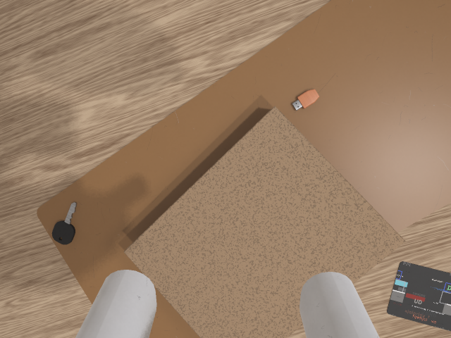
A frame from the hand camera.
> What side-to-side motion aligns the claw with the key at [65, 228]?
left 18 cm
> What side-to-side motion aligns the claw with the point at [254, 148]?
right 2 cm
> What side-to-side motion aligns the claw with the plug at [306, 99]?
right 7 cm
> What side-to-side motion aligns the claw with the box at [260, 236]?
right 3 cm
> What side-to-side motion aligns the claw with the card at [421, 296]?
right 18 cm
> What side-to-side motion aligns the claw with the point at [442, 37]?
right 19 cm
